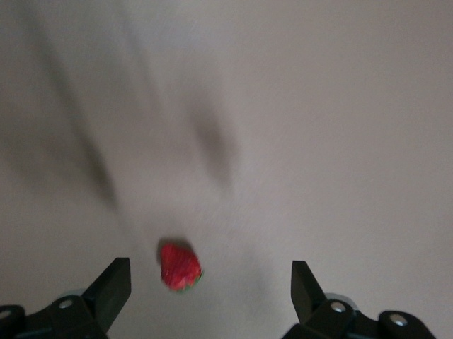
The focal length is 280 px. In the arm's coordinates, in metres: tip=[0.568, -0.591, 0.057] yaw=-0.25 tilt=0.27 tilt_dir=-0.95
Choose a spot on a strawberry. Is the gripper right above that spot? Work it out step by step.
Strawberry: at (178, 267)
Where the gripper would land: (199, 229)
Error right in the image ≈ -0.019 m
Error up in the image ≈ -0.022 m
Image right, in the arm's axes = (cos(yaw), sin(yaw)) = (cos(-0.25), sin(-0.25)) = (0.969, -0.247)
Image up, in the arm's axes = (-sin(yaw), cos(yaw)) = (0.247, 0.969)
Move = error right × image right + error up × image up = -0.019 × (0.969, -0.247) + (-0.022) × (0.247, 0.969) = (-0.024, -0.017) m
Target = tip + move = (0.568, -0.591) + (-0.024, -0.017) = (0.544, -0.608) m
Distance to move = √((-0.024)² + (-0.017)²) = 0.029 m
Lined up (within 0.02 m)? 0.029 ≥ 0.02, so no
